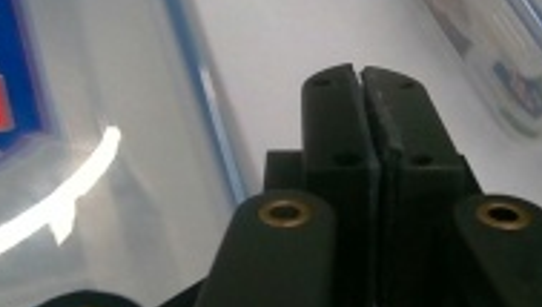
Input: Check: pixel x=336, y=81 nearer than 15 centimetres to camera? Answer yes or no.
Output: Yes.
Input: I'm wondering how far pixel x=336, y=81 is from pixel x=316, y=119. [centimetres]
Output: ~1.9 centimetres.
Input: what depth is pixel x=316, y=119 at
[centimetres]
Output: ~9.8 centimetres.
